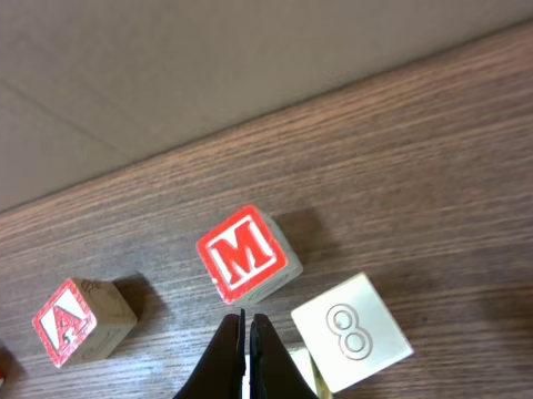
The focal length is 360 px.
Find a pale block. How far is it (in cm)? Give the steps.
Position in the image: (356, 343)
Edge pixels: (311, 353), (389, 311)
Span in pixels = sqrt((389 - 311)^2 + (353 - 311)^2) = 89 px
Actual span: about 3.0 cm
Distance = focal length * actual span / span in pixels = 360 * 3.0 / 89 = 12.1 cm
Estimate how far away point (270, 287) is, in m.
0.152
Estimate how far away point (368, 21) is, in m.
0.146
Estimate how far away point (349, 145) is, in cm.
17.1
